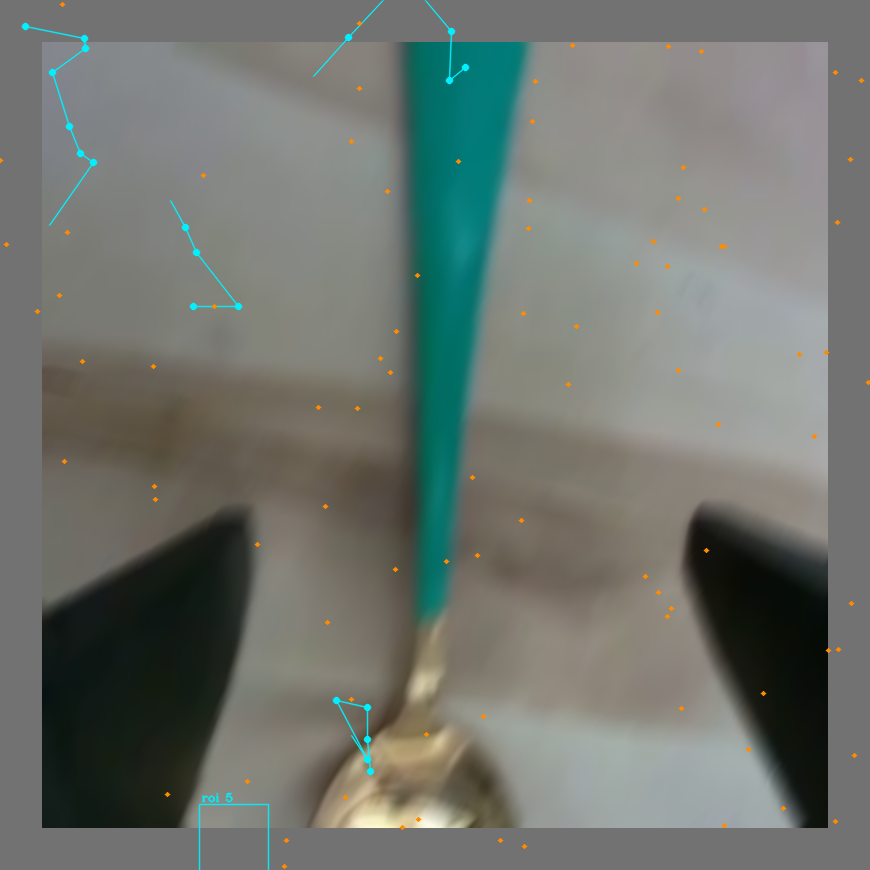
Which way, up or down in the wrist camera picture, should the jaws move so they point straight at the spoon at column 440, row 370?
up
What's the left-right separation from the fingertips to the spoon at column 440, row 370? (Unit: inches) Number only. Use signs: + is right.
-0.3
